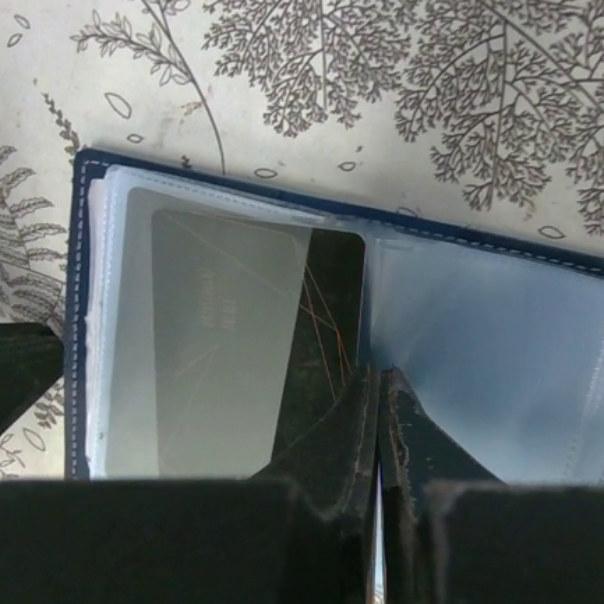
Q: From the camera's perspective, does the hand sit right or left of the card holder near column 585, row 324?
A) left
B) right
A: A
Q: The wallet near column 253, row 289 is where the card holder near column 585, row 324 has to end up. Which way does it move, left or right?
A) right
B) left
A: B
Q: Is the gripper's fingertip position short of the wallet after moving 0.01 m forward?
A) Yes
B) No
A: A
